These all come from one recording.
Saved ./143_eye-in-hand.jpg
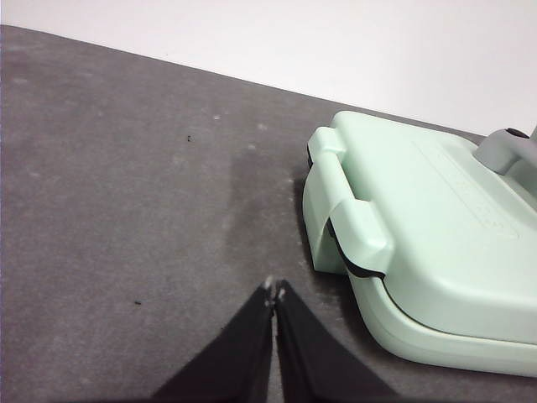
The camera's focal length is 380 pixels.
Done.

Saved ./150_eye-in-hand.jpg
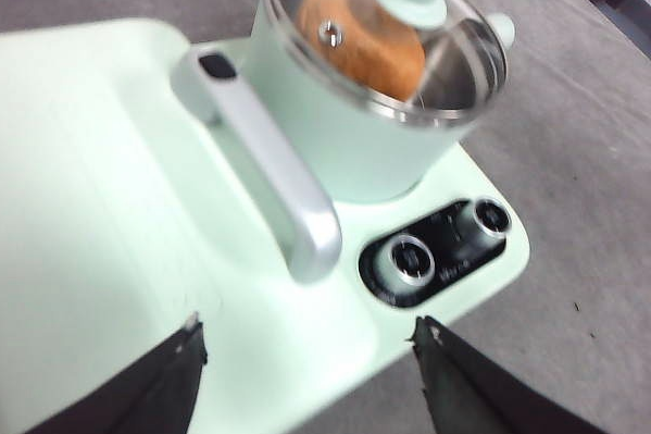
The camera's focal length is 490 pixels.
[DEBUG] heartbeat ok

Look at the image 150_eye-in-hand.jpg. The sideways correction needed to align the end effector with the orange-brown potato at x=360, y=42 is 2.8 cm right.
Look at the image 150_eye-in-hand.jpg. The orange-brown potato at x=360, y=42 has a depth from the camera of 29.6 cm.
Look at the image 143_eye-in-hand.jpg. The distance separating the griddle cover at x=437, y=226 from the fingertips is 15.8 cm.
